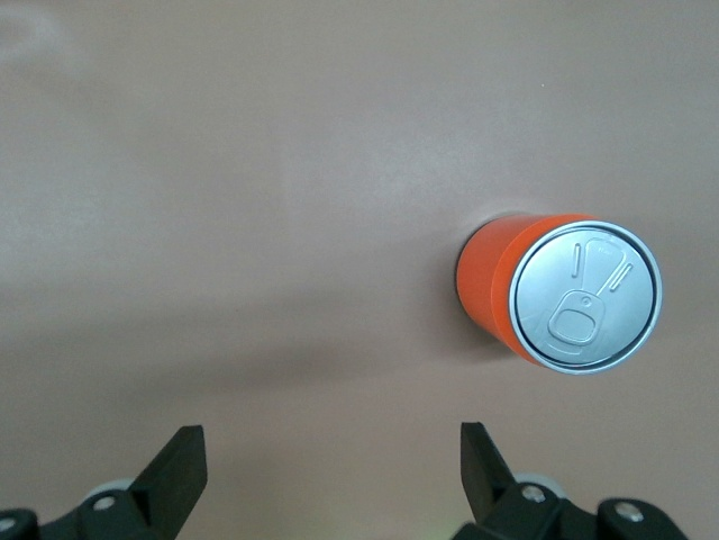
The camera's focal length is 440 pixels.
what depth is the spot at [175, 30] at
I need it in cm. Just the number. 60.4
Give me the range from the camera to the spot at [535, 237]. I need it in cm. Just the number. 45.5
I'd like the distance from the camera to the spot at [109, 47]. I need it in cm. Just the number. 60.6
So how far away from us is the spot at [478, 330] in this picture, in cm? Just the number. 66.6
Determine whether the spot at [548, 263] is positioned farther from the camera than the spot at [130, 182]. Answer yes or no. no
